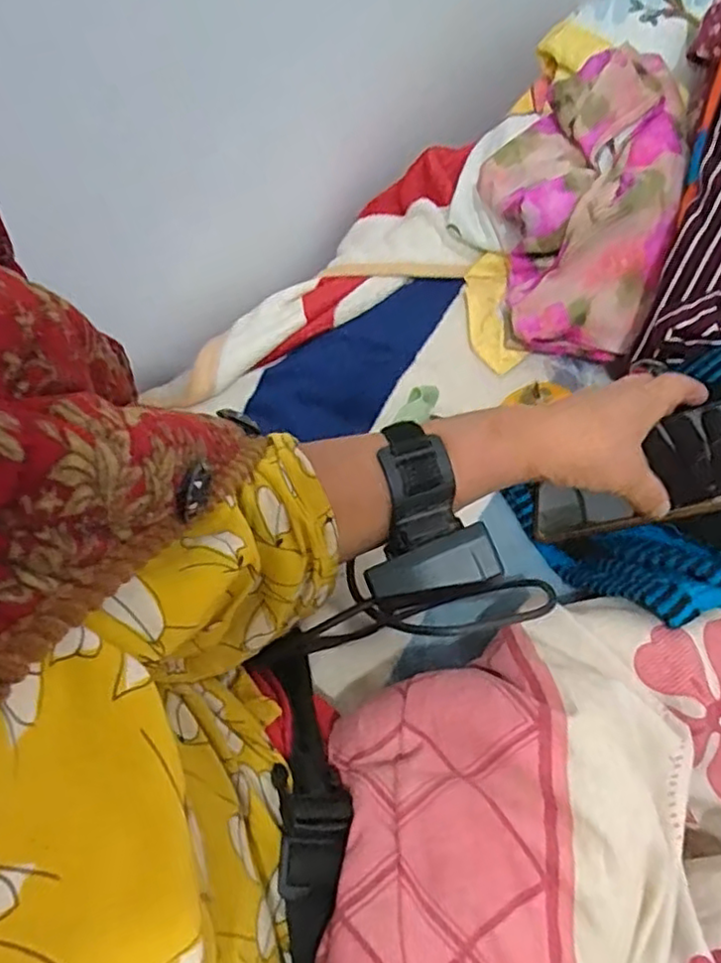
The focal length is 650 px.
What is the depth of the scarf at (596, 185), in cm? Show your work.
Edges: (620, 45), (551, 355)
Actual size ≈ 26.2 cm
Size in pixels = √((620 − 551)² + (355 − 45)²) = 318 px
Depth = focal length × actual size ÷ size in pixels = 650 × 26.2 ÷ 318 = 53.6 cm
